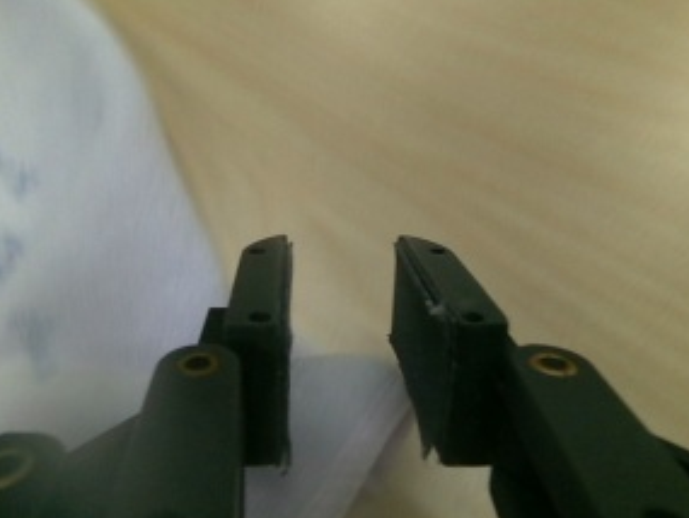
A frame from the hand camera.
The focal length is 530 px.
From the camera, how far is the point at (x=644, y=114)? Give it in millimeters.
about 175 millimeters
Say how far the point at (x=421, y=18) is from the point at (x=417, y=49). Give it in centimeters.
about 1.7 centimeters
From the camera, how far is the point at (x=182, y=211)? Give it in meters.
about 0.145 meters
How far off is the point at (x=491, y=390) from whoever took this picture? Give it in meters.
about 0.077 meters
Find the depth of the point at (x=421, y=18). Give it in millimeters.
about 196 millimeters
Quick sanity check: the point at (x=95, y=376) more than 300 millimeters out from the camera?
no
